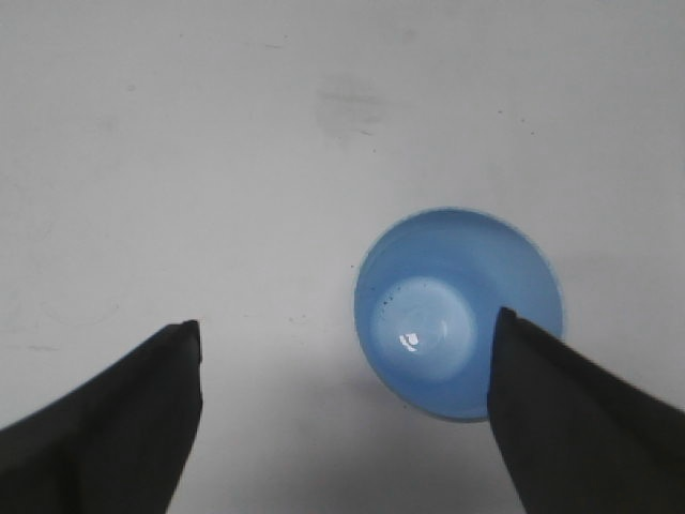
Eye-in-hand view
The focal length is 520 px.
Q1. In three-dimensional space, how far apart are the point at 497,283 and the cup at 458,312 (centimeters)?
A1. 4.0

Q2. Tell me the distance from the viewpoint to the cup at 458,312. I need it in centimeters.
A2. 26.6

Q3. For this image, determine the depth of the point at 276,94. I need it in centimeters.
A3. 29.9

